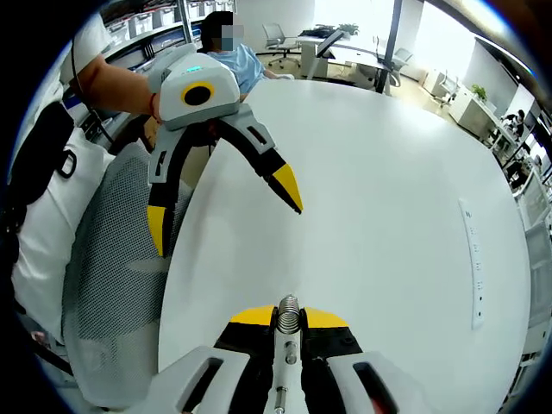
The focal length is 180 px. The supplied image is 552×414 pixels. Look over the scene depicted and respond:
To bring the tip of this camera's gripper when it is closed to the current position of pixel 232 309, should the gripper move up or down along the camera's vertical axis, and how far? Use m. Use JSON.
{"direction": "down", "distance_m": 0.055}

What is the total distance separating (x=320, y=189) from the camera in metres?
0.293

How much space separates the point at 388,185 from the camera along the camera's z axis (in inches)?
11.66

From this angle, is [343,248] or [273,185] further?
[343,248]

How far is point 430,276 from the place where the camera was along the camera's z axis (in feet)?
0.726

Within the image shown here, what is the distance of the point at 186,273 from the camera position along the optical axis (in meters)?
0.237

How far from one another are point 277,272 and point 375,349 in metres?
0.183

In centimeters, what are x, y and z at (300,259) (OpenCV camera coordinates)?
(2.3, 5.2, 24.6)

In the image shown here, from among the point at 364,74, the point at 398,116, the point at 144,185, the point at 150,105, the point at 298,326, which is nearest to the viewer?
the point at 298,326

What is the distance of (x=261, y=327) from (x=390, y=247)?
245 mm

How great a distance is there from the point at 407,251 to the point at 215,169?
36.6 centimetres

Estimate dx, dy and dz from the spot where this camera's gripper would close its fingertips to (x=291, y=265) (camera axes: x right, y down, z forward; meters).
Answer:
(0.006, -0.002, 0.116)

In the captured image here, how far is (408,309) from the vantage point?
0.669 feet

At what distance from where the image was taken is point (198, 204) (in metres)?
0.287

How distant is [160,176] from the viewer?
134 millimetres

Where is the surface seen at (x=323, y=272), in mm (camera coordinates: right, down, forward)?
(54, 69, 237)

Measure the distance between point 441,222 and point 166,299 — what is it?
1.650ft

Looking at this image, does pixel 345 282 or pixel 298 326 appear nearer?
pixel 298 326

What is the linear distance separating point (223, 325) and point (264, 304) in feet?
0.213

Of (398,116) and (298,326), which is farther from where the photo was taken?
(398,116)

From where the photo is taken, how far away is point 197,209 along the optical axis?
0.283 meters

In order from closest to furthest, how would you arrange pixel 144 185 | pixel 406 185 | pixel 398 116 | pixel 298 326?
pixel 298 326 < pixel 144 185 < pixel 406 185 < pixel 398 116

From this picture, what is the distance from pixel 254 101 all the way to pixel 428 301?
1.974ft

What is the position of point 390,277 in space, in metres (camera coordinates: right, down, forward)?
(0.157, 0.083, 0.228)

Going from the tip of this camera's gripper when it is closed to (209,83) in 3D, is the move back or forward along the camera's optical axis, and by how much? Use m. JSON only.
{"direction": "back", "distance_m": 0.024}

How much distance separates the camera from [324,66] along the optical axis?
1.744 meters

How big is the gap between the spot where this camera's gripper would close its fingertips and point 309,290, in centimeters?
11.0
